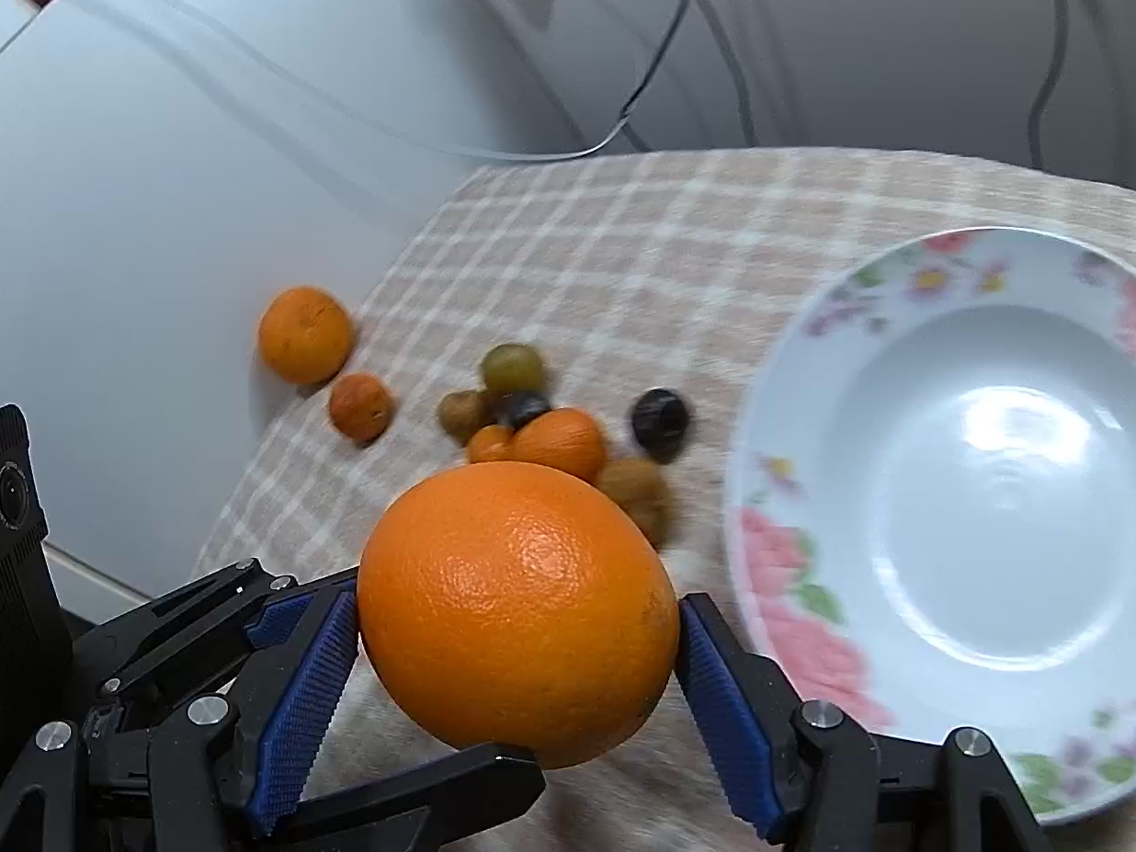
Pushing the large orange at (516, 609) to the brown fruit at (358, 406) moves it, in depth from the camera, farther
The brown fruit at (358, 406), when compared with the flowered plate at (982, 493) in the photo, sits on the left.
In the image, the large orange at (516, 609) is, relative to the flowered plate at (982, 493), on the left.
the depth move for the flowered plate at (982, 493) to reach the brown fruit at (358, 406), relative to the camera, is farther
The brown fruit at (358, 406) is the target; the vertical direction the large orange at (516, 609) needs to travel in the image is up.
